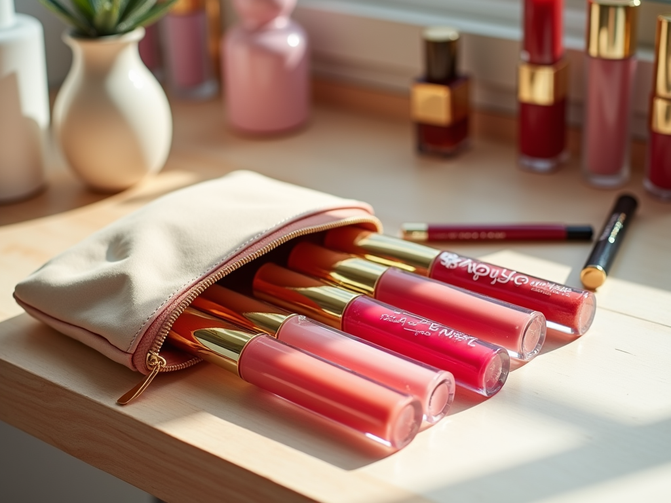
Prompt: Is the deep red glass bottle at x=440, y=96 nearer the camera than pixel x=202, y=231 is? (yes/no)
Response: No

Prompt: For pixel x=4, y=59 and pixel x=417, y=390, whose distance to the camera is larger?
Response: pixel x=4, y=59

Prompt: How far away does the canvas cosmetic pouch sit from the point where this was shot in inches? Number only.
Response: 23.8

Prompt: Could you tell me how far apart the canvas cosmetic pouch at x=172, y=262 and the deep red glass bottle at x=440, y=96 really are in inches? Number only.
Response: 10.1

